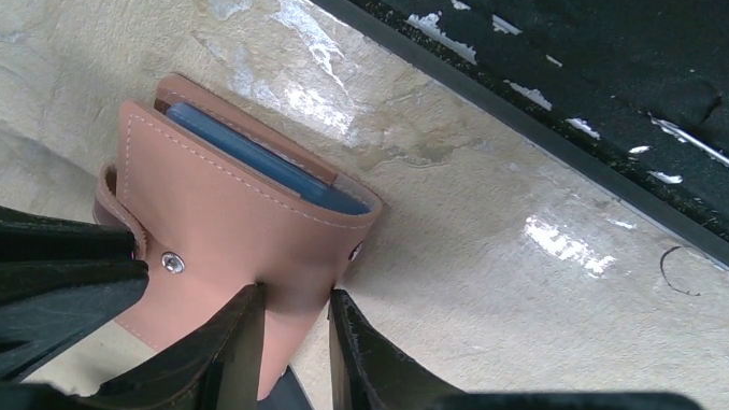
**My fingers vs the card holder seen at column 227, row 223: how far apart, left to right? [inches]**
Left: 0.8 in

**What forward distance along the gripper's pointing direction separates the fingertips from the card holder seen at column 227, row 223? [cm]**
1.0 cm

